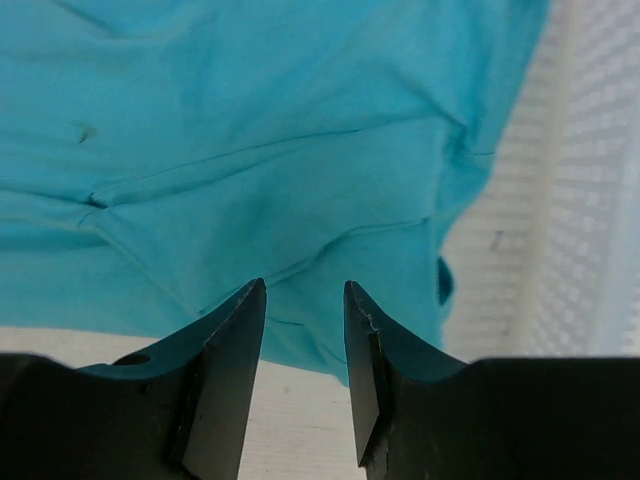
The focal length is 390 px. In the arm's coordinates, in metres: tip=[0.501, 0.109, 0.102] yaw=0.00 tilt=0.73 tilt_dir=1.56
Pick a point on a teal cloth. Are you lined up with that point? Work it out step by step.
Teal cloth: at (196, 147)
Where the gripper would land if lowered straight down: (308, 255)
Gap right in the image ~ -0.060 m
Gap up in the image ~ 0.058 m
Image right, in the arm's axes = (cos(yaw), sin(yaw)) = (cos(0.00), sin(0.00)) = (1.000, 0.000)
Image up, in the arm's axes = (-sin(yaw), cos(yaw)) = (0.000, 1.000)
Move = gap right * image right + gap up * image up = -0.060 * (1.000, 0.000) + 0.058 * (0.000, 1.000) = (-0.060, 0.058) m
New position = tip + move = (0.501, 0.109) + (-0.060, 0.058) = (0.441, 0.167) m
Distance to move = sqrt((-0.060)**2 + 0.058**2) = 0.083 m
Lined up (within 0.02 m)? 0.083 >= 0.02, so no
